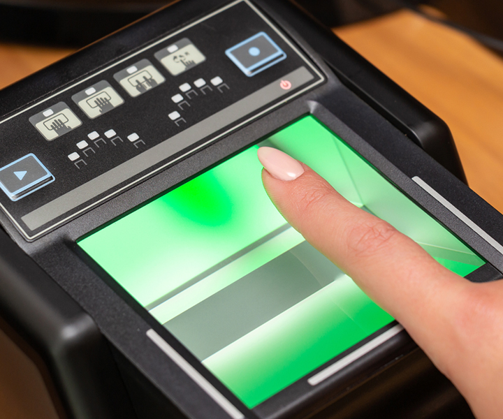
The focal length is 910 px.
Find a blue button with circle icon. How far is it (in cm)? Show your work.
Location: (256, 54)
Opposite edges: (230, 58), (282, 50)
Apparent span = sqrt((282 - 230)^2 + (58 - 50)^2) = 53 px
Physical span ≈ 1.7 cm
Depth = focal length * physical span / apparent span = 910 * 1.7 / 53 = 29.2 cm
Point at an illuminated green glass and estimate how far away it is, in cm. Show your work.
Location: (260, 264)
Opposite edges: (120, 283), (464, 244)
Apparent span = sqrt((464 - 120)^2 + (283 - 244)^2) = 346 px
Physical span ≈ 10.2 cm
Depth = focal length * physical span / apparent span = 910 * 10.2 / 346 = 26.8 cm
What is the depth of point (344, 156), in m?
0.284
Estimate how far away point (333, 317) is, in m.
0.262
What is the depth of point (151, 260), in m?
0.269
